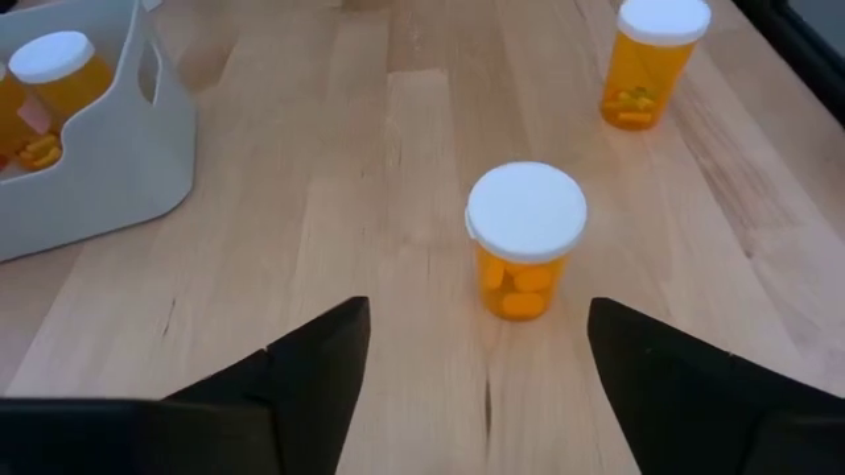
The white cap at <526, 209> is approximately 4.5 centimeters in width.
